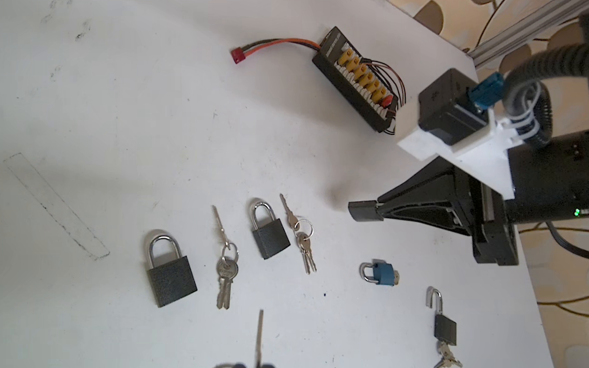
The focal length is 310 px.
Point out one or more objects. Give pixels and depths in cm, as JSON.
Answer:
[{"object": "key", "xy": [261, 337], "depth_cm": 27.1}]

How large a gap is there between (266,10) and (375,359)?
16.24 inches

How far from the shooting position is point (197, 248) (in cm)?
25.9

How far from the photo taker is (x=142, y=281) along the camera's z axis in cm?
22.3

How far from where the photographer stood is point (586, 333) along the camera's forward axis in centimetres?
64.2

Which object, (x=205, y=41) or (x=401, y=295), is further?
(x=401, y=295)

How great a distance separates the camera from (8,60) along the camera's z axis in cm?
21.1

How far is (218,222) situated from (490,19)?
0.78m

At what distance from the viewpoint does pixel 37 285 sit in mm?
182

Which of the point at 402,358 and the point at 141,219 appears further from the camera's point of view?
the point at 402,358

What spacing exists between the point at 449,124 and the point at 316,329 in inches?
8.34

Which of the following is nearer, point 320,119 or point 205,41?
point 205,41

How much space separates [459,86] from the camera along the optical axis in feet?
0.68

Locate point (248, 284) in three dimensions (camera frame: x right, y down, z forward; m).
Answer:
(-0.044, 0.087, 0.279)

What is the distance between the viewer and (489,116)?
208 mm

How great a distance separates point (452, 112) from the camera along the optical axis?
0.666 feet

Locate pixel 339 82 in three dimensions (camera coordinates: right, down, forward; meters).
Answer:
(0.057, -0.126, 0.443)

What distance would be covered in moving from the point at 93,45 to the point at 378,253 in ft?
1.21
